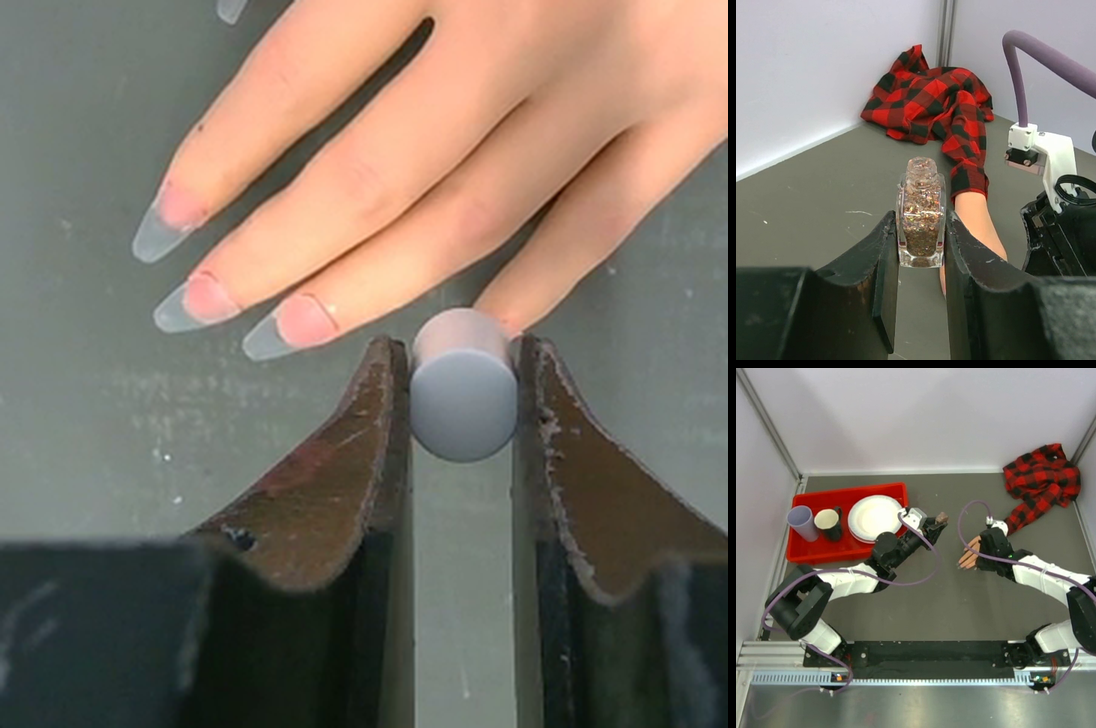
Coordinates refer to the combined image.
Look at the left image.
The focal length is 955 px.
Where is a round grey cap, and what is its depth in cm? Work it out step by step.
Position in the image: (464, 382)
Opposite edges: (409, 385), (517, 385)
Apparent size = 517 − 409 = 108 px
Actual size ≈ 1.4 cm
Distance = focal length × actual size ÷ apparent size = 955 × 1.4 ÷ 108 = 12.4 cm
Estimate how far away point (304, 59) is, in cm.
15.6
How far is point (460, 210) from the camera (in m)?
0.163
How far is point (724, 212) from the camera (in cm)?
17.1
